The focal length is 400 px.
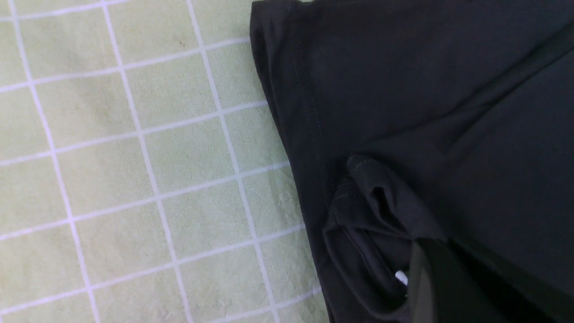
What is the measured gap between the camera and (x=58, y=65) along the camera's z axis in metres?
0.228

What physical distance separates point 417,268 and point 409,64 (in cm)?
16.9

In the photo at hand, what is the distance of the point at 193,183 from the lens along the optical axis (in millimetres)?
237

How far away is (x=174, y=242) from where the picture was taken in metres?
0.234

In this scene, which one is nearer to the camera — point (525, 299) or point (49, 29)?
point (525, 299)

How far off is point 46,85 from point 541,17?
30.5 cm

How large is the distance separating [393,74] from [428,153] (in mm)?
52

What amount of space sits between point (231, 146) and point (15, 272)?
0.443 ft

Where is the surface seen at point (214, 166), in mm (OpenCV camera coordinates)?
(-44, 0, 239)

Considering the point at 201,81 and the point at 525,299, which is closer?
the point at 525,299

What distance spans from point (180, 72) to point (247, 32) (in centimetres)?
4.7

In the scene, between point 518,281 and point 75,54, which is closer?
point 518,281

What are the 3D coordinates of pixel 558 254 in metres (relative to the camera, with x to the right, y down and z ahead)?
(0.159, 0.052, 0.240)

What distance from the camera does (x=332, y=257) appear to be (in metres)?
0.229

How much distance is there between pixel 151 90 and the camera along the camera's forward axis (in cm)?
23.6

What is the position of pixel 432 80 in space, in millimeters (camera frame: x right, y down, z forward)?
(88, -52, 248)

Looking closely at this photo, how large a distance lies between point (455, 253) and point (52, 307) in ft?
0.706

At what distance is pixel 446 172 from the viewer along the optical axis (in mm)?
234

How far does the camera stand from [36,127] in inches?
8.85

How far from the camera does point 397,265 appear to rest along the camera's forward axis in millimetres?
225

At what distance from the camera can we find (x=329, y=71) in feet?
0.789
